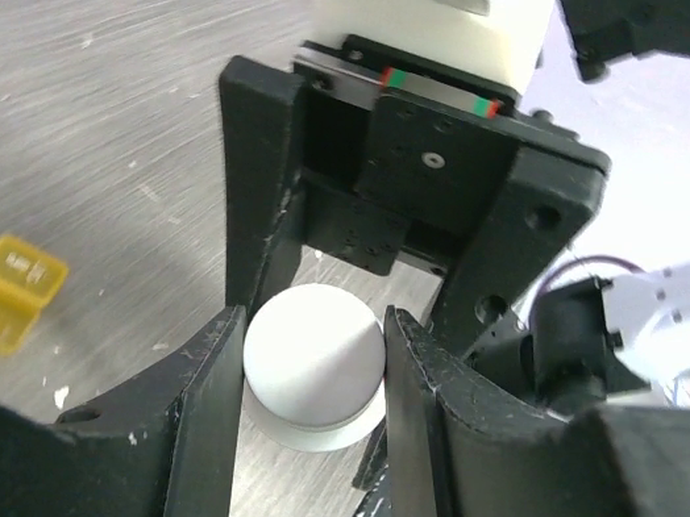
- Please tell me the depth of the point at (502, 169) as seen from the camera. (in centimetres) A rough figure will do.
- 14 centimetres.
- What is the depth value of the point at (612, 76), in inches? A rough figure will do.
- 23 inches.
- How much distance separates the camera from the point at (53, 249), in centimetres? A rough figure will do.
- 31 centimetres.
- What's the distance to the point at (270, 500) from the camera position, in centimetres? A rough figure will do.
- 33 centimetres.
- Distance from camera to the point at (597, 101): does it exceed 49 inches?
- No.
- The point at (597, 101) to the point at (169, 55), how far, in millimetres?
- 467 millimetres.
